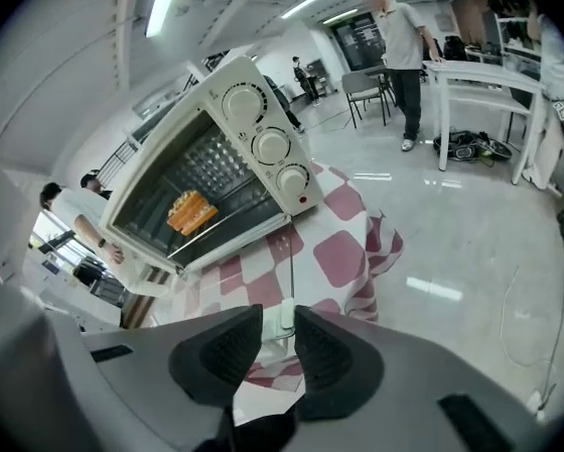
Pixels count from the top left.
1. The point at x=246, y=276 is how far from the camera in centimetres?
about 27.9 cm
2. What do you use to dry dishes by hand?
A dish towel
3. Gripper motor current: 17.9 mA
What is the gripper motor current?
17.9 mA
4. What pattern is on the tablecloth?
The tablecloth has a checkered pattern of reddish-pink and white squares.
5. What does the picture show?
A tilted wide-angle view shows a white toaster oven with orange-brown food inside on a checkered tablecloth, with a gripper in front and people standing in a large room.
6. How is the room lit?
Bright strip lights on the ceiling light the room and reflect off the shiny floor.
